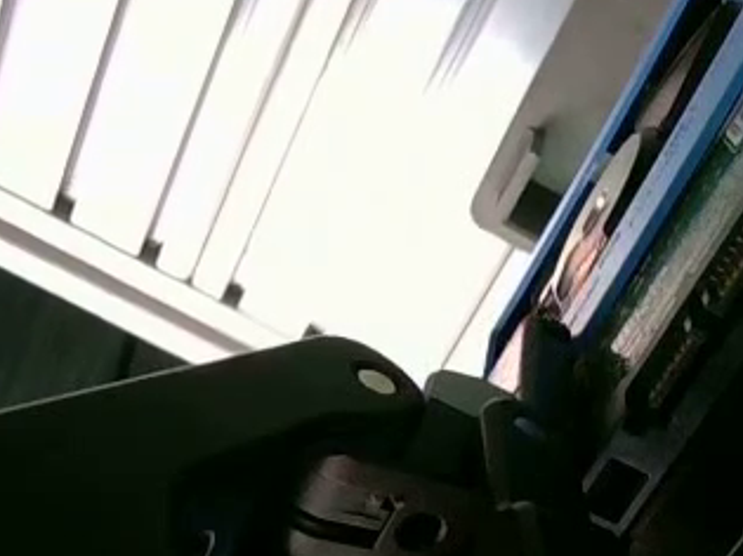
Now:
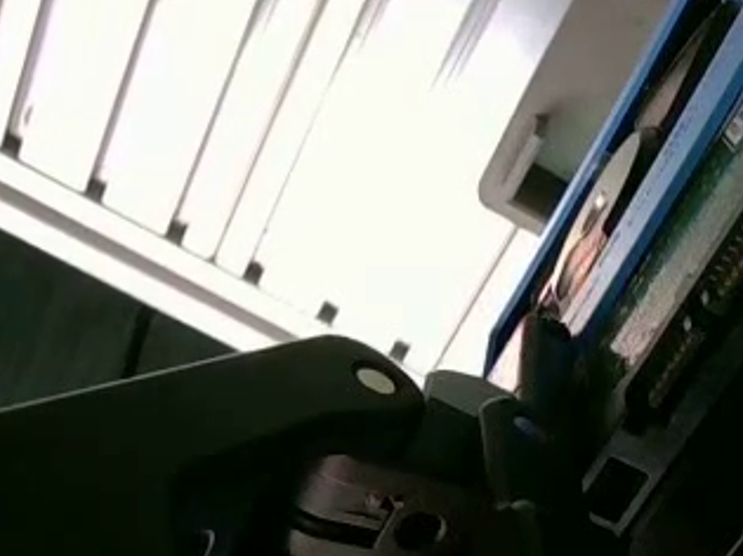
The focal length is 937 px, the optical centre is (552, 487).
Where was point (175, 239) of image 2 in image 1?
[149, 259]
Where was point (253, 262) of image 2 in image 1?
[232, 283]
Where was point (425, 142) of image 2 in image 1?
[414, 157]
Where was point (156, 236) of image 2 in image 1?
[129, 256]
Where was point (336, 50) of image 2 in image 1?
[318, 59]
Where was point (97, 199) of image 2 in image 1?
[65, 217]
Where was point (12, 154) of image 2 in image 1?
out of view
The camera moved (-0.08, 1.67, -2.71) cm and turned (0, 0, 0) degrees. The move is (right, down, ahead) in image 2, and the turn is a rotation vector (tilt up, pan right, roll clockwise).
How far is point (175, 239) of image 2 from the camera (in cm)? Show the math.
Same point in image 1: (149, 259)
Lens distortion: small
Corrected for the turn = (149, 259) rotated by (0, 0, 0) degrees = (149, 259)
Parallax in x = 149 − 175 = -26 px
Pixels from centre = 149 − 552 = -403 px
Depth = (focal length × move right − pixels from centre × move ahead) ÷ parallax = (937 × (-0.08) − (-403) × (-2.71)) ÷ (-26) = (-74.96 − 1092.13) ÷ (-26) = -1167.09 ÷ (-26) = 44.9 cm
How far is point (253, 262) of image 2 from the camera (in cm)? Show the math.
Same point in image 1: (232, 283)
Lens distortion: small
Corrected for the turn = (232, 283) rotated by (0, 0, 0) degrees = (232, 283)
Parallax in x = 232 − 253 = -21 px
Pixels from centre = 232 − 552 = -320 px
Depth = (focal length × move right − pixels from centre × move ahead) ÷ parallax = (937 × (-0.08) − (-320) × (-2.71)) ÷ (-21) = (-74.96 − 867.2) ÷ (-21) = -942.16 ÷ (-21) = 44.9 cm
